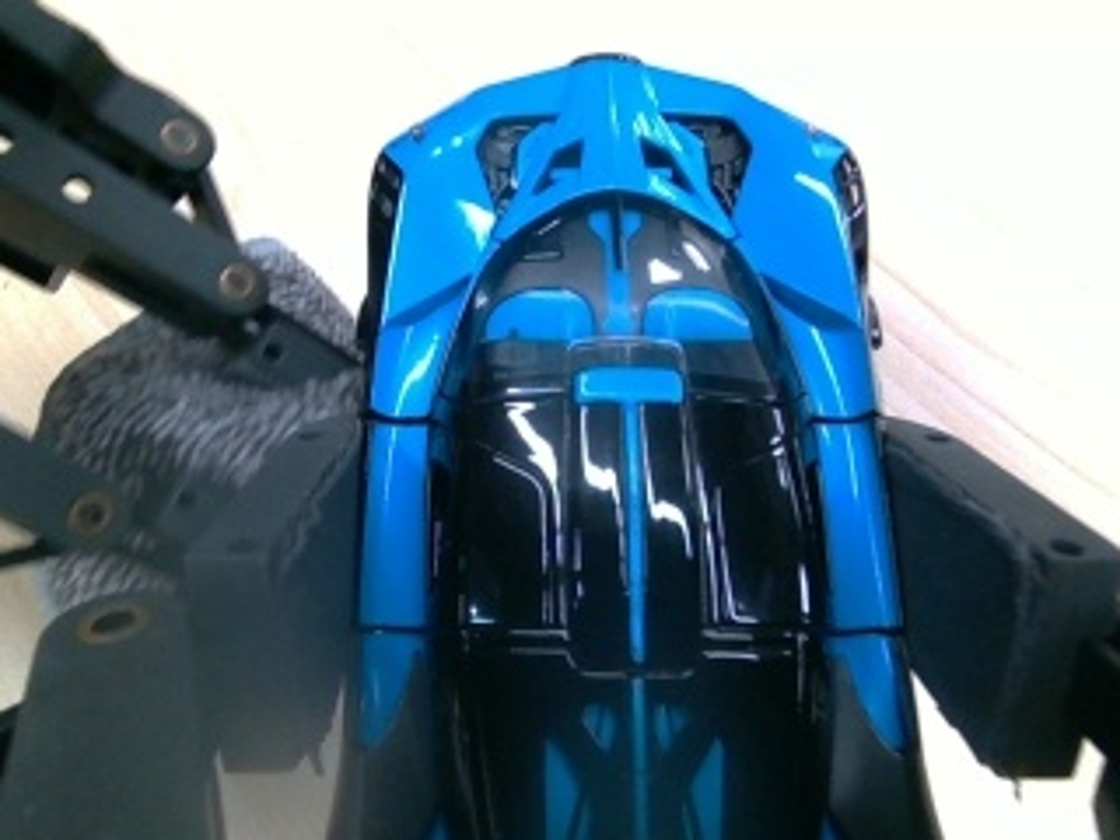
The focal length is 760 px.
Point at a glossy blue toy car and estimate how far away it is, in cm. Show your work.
Pixel: (635, 680)
Edges: (369, 449), (877, 445)
Size in pixels = sqrt((877 - 369)^2 + (449 - 445)^2) = 508 px
Physical size ≈ 5.4 cm
Depth = focal length * physical size / size in pixels = 760 * 5.4 / 508 = 8.1 cm
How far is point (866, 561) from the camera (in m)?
0.078
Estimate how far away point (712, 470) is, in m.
0.078
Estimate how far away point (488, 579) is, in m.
0.077
